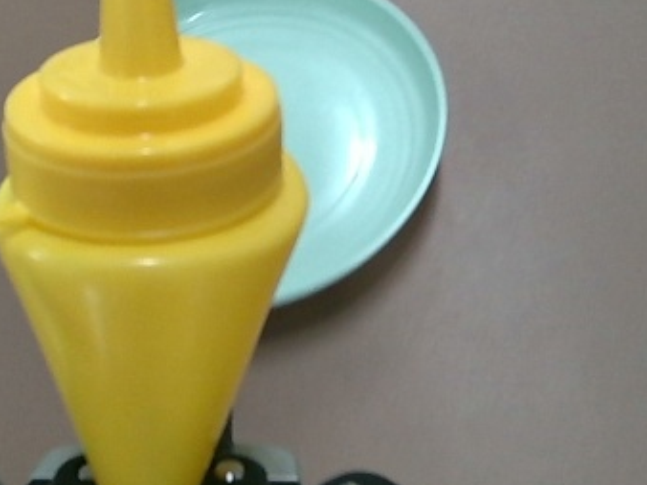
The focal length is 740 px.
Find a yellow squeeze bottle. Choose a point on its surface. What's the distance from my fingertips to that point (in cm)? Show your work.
Where the fingertips would meet: pixel (183, 418), depth ≈ 16.4 cm
Yellow squeeze bottle: pixel (157, 188), depth ≈ 9.6 cm
Forward = object depth − fingertip depth = 9.6 − 16.4 = -6.8 cm
Right of the fingertips ≈ 0.1 cm
Down from the fingertips ≈ -5.5 cm
Total distance = √(forward² + right² + down²) = √((-6.8)² + 0.1² + (-5.5)²) = 8.7 cm
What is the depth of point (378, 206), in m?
0.327
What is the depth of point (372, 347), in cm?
30.8
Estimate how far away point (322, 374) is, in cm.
30.7
